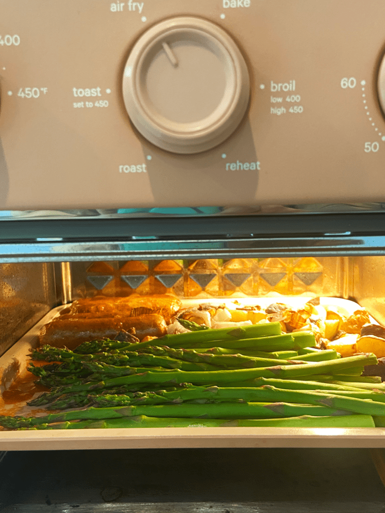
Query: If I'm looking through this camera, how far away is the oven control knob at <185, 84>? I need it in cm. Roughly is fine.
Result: 21 centimeters
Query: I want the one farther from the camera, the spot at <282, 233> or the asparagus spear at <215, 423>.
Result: the asparagus spear at <215, 423>
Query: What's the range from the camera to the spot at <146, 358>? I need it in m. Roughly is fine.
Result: 0.37 meters
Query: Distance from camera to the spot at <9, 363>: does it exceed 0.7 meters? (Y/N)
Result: N
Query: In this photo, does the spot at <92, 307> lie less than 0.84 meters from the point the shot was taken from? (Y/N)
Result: Y
